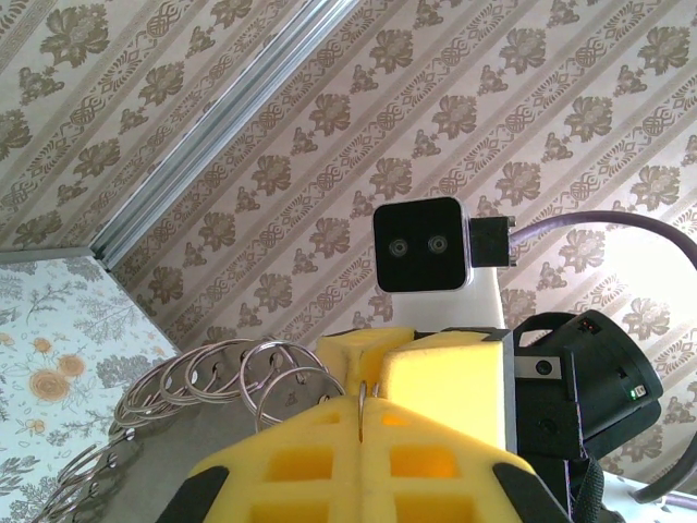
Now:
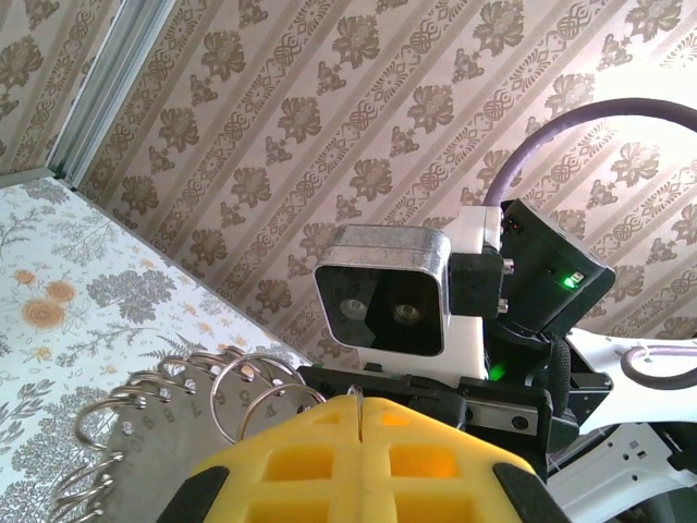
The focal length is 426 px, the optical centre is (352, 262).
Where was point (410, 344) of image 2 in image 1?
moved
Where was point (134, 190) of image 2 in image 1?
[162, 279]
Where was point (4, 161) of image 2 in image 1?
[55, 237]
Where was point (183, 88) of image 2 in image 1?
[230, 197]
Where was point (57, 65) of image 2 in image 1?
[129, 164]
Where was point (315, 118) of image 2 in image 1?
[345, 238]
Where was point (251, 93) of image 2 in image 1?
[290, 208]
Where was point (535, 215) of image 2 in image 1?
moved
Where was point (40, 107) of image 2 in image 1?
[103, 195]
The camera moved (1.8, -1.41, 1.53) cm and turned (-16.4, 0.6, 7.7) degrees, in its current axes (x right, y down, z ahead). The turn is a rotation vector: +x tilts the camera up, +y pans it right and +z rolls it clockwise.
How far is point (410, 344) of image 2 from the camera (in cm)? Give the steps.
In image 1: it moved, so can't triangulate
Estimated depth ≈ 15.4 cm
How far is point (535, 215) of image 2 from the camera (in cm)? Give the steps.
In image 1: it moved, so can't triangulate
Estimated depth ≈ 21.0 cm
